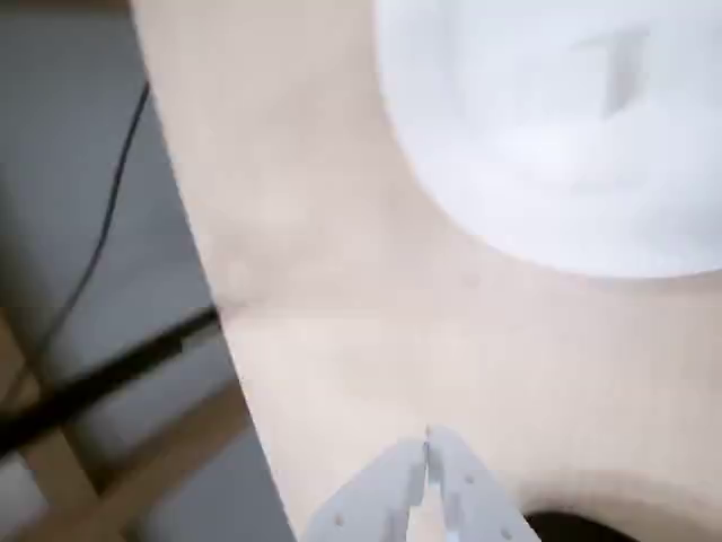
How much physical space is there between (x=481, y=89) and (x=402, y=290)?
11.5 cm

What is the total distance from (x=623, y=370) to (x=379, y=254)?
13.6cm

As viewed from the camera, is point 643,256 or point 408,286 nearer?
point 643,256

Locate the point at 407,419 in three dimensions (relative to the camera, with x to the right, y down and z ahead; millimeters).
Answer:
(56, 88, 279)

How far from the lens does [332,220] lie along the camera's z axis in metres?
0.259

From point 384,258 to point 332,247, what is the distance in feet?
0.136

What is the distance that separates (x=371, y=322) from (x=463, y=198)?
11.0cm

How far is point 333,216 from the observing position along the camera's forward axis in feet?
0.845

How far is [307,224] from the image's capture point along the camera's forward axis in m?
0.275

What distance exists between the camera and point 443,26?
0.549ft

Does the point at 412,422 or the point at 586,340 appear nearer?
the point at 586,340

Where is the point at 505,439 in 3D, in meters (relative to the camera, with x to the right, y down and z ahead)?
(0.105, 0.085, 0.234)

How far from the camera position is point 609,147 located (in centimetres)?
14.7

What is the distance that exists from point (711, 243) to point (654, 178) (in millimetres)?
29

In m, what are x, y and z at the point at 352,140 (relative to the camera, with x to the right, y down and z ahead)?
(0.013, -0.091, 0.229)

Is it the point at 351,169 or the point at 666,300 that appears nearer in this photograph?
the point at 666,300

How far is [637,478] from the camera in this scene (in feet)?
0.634

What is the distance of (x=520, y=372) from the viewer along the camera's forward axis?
21.2 centimetres

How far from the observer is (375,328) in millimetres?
268

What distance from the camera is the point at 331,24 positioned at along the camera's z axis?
21.4cm

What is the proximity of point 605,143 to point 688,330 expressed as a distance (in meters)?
0.083
